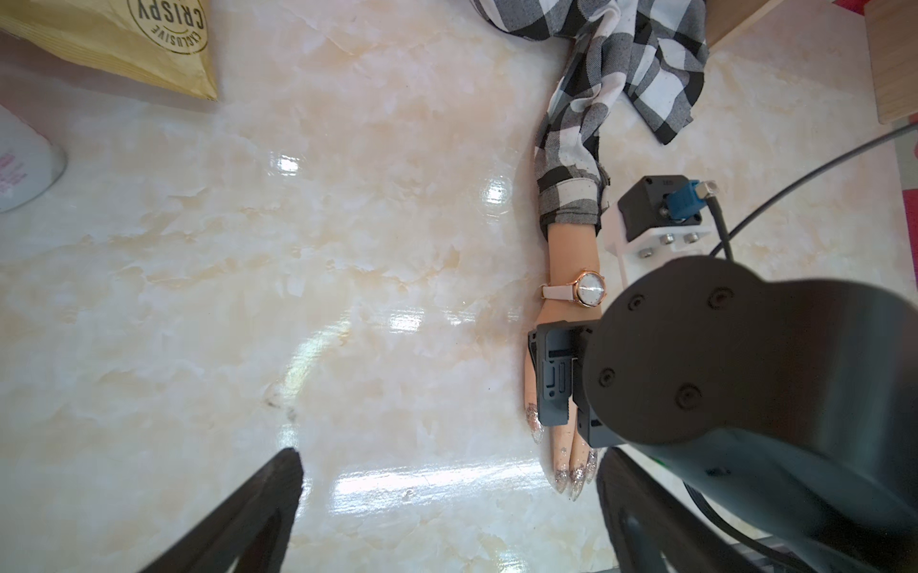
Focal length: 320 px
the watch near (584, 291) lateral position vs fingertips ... right 109 millimeters
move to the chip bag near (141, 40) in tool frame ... left 217 millimeters, up 128 millimeters, forward 206 millimeters
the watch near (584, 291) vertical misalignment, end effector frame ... down 41 millimeters
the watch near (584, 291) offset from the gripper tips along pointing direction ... 177 millimeters
